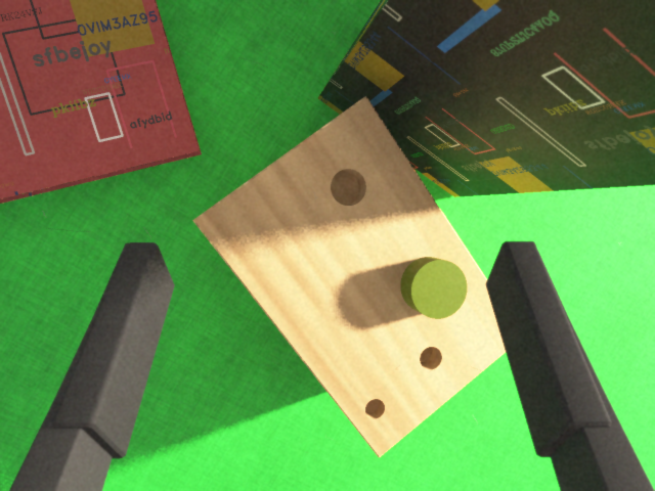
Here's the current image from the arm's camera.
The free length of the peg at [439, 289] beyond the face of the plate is 1 cm.
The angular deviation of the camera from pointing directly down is 12 deg.
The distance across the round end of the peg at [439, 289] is 2 cm.
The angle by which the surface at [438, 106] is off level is 90 deg.
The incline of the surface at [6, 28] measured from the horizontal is 0 deg.
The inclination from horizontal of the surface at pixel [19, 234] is 0 deg.
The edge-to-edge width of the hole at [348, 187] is 1 cm.
